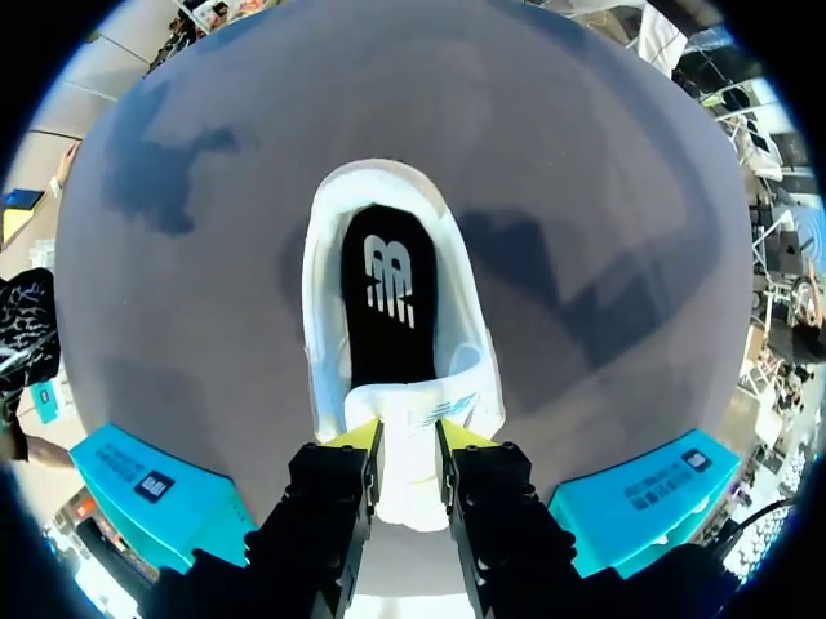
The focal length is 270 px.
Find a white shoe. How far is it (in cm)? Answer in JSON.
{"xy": [396, 338], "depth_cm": 17.6}
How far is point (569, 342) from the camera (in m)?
0.22
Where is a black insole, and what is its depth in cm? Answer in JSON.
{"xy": [389, 254], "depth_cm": 16.5}
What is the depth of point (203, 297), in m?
0.21
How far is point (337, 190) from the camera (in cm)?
8.9
